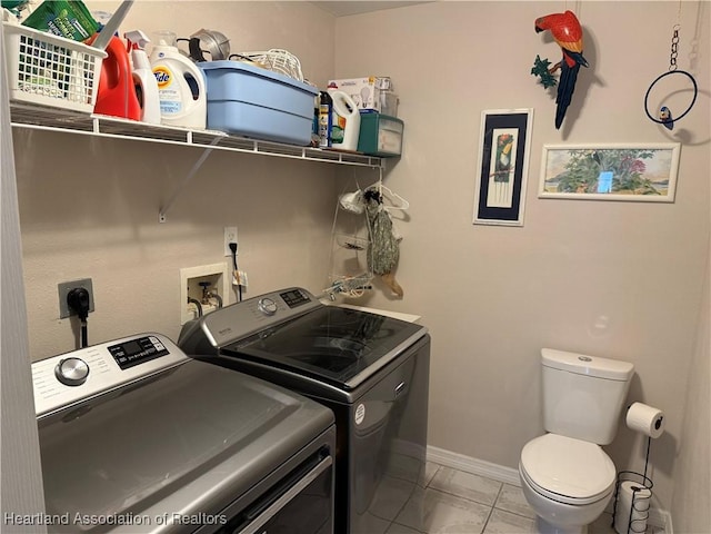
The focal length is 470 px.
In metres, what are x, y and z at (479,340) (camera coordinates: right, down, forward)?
(0.64, 0.38, 2.41)

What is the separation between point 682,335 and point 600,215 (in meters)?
0.61

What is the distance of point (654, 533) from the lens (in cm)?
207

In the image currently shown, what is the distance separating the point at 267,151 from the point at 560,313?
1528 mm

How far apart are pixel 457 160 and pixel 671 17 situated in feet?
3.30

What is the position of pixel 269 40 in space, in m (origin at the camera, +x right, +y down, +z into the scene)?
(-0.38, -1.00, 2.06)

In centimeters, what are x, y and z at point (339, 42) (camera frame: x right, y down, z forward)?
(-9, -123, 256)

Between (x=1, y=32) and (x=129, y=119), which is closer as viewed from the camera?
(x=1, y=32)

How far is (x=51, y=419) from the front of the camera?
41.9 inches

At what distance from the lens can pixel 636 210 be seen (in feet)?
6.62

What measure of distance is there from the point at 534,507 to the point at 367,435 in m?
0.88

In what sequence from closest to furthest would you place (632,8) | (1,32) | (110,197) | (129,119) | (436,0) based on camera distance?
(1,32)
(129,119)
(110,197)
(632,8)
(436,0)

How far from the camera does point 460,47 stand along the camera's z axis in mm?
2273

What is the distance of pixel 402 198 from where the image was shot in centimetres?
251

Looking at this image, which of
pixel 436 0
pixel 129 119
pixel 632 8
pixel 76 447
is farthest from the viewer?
pixel 436 0

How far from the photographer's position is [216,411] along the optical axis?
113 cm

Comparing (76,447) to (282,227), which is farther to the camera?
(282,227)

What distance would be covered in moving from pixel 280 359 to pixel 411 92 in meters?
1.62

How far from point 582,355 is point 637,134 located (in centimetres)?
100

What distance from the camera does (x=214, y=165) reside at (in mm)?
1853

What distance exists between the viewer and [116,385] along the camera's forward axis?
4.08 ft

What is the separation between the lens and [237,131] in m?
1.47
